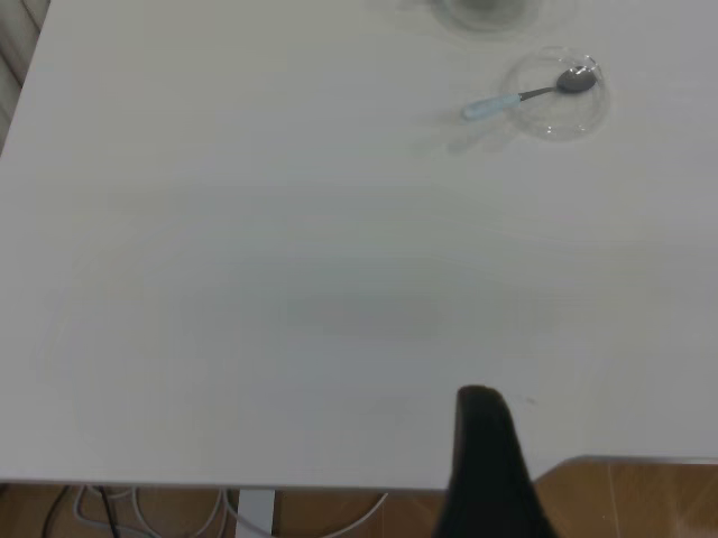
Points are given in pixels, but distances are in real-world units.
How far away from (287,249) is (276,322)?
0.059 meters

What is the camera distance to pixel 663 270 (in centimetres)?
51.0

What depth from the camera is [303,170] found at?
0.549 m

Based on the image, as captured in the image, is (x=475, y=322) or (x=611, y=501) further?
(x=611, y=501)

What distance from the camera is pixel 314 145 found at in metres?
0.559

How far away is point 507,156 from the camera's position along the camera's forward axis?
0.553 m

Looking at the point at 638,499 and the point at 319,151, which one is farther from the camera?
the point at 638,499

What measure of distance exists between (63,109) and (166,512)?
954mm

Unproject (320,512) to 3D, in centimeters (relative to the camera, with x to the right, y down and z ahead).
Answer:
(-8.8, 45.0, 131.5)

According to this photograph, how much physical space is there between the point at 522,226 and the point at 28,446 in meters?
0.381

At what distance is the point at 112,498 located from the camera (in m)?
1.332

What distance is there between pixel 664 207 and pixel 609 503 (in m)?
0.974

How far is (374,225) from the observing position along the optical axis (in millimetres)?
528

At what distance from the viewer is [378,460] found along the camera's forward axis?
45.5 cm

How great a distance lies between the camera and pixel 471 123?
567 mm

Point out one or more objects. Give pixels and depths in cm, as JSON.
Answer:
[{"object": "spoon", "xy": [522, 98], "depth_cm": 57.4}]

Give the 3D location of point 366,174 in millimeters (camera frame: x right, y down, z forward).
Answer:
(0, -82, 547)
